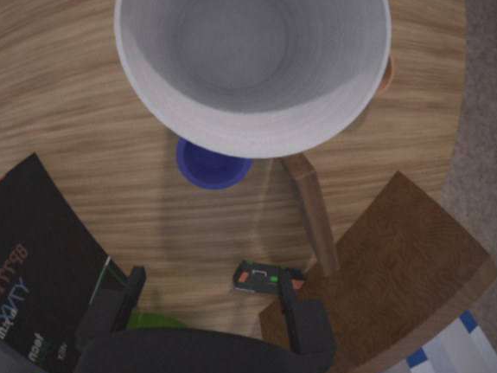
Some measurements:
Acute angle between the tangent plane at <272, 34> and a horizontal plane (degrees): 0 deg
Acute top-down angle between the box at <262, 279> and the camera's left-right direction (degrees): 21 deg
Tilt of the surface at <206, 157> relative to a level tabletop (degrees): 0 deg
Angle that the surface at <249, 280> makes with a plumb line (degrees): 90 deg
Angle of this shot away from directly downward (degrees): 30 deg
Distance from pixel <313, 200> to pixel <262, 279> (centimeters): 9.4 centimeters
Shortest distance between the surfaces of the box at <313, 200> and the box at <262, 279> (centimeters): 3.3 centimeters
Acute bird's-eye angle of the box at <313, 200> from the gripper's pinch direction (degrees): 66 deg
